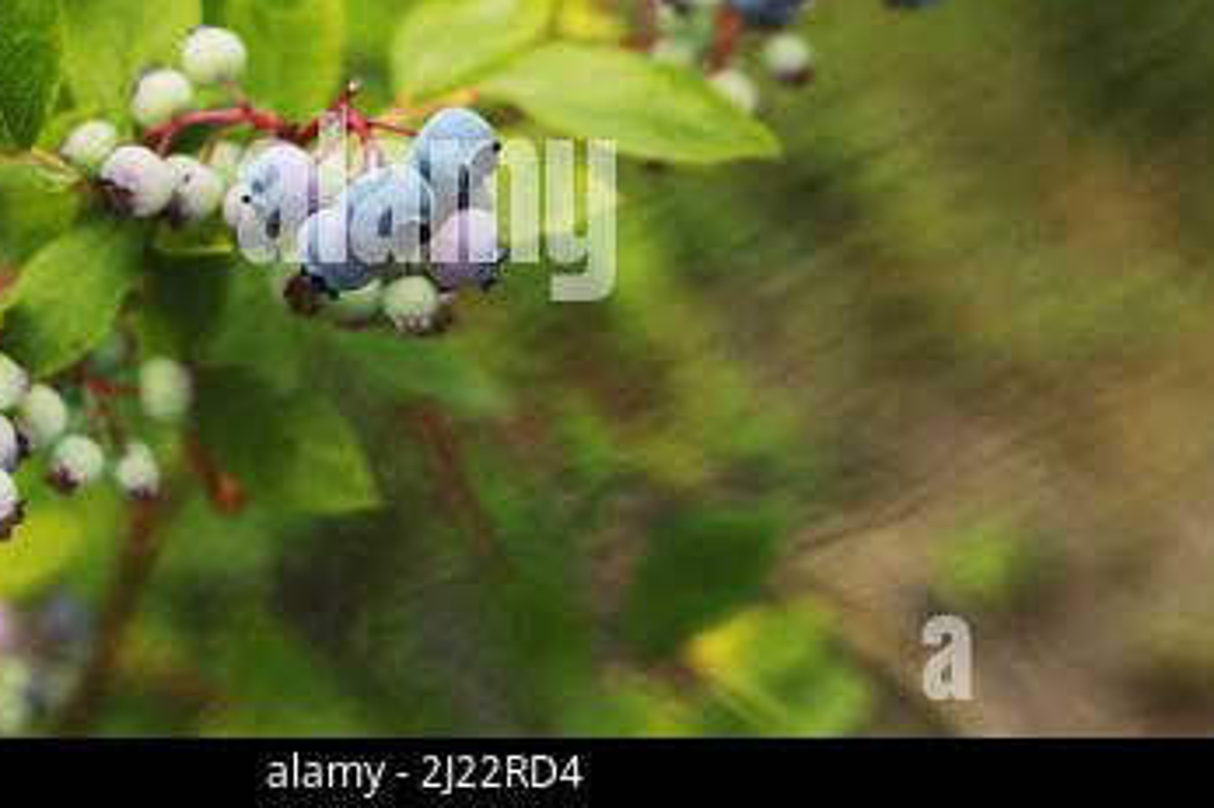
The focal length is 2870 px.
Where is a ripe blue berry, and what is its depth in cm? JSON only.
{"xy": [456, 155], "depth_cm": 40.9}
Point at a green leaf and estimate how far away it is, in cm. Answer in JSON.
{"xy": [631, 106], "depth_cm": 46.7}
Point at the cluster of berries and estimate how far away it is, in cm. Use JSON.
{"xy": [313, 197], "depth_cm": 41.8}
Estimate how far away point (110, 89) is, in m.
0.46
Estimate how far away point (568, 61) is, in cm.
47.8
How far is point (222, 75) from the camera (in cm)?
44.7
